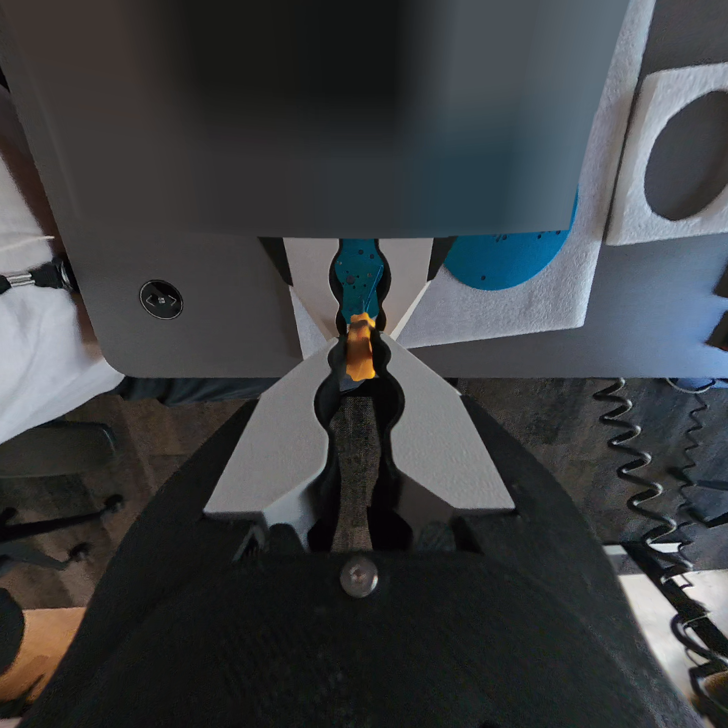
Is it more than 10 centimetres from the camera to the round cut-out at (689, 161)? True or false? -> True
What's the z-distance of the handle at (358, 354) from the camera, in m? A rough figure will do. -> 0.14 metres from the camera.
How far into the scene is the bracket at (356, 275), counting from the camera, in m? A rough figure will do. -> 0.26 metres or so.
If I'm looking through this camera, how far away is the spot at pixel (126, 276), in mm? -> Around 254 millimetres.
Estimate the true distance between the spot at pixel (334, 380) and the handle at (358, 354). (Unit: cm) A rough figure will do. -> Just about 4 centimetres.
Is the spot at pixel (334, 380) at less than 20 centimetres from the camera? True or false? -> True
